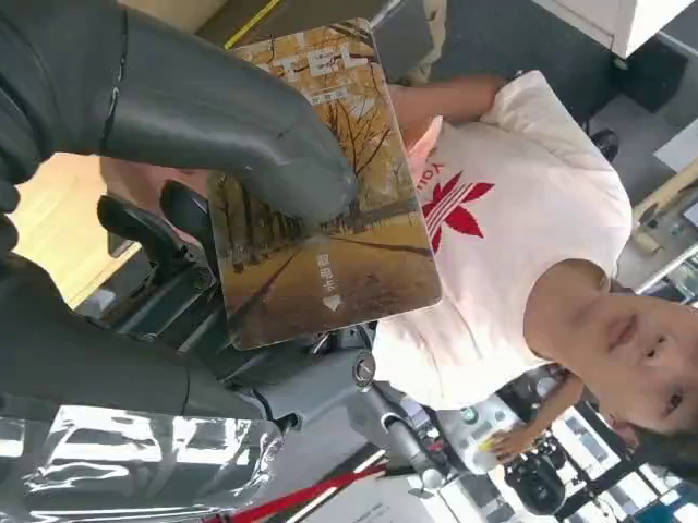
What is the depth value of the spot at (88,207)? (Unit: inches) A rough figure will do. around 22 inches
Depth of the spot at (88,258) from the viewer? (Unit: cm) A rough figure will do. around 63 centimetres
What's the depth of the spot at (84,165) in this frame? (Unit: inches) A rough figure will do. around 20 inches
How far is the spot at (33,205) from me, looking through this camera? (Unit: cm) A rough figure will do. around 52 centimetres
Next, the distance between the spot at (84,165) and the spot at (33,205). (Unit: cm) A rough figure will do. around 8 centimetres
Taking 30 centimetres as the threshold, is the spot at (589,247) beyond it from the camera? yes
